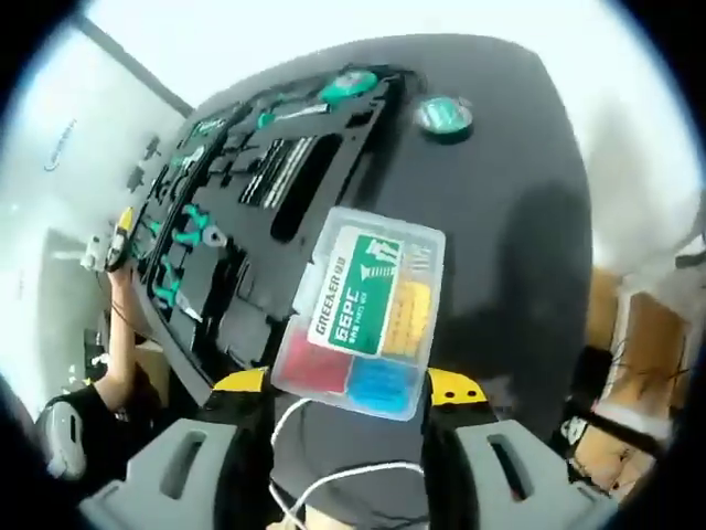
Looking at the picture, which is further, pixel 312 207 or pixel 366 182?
pixel 366 182

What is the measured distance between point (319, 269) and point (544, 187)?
0.180 meters

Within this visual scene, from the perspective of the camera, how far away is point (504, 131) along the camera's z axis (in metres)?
0.151

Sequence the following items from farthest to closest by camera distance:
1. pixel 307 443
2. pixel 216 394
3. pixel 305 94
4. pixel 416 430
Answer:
pixel 305 94 → pixel 307 443 → pixel 416 430 → pixel 216 394

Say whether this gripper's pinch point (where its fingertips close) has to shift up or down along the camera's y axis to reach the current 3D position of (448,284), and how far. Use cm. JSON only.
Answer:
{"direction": "up", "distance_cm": 4.3}

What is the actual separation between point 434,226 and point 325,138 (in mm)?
123

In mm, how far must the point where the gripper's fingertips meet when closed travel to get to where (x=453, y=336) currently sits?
54

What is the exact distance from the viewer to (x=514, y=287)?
0.403 feet

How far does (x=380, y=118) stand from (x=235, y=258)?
17.9 cm

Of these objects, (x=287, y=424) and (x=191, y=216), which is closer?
(x=287, y=424)

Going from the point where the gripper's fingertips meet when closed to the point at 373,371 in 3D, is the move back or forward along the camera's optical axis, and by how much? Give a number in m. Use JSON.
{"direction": "back", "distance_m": 0.036}

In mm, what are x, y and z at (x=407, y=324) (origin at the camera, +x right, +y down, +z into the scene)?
(25, 26, 100)

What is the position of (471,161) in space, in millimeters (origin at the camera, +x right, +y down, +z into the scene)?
(97, -83, 156)

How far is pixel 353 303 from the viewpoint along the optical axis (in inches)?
4.12

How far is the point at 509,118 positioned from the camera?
0.152m

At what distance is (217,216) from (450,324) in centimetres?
23.5

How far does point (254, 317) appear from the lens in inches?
7.22

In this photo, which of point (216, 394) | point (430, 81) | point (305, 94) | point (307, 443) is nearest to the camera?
point (216, 394)

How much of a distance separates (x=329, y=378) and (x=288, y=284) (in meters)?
0.073

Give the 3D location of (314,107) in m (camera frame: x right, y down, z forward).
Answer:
(-0.039, -0.172, 0.211)

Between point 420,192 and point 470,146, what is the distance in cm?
6.7

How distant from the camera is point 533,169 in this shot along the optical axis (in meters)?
0.135

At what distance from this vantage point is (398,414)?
0.085m

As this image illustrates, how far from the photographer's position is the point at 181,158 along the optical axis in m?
0.352

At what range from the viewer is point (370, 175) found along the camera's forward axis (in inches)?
7.39

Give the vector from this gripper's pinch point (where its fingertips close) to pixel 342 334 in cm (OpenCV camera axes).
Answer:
(-1.5, -2.5, -2.9)

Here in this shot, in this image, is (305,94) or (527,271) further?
(305,94)
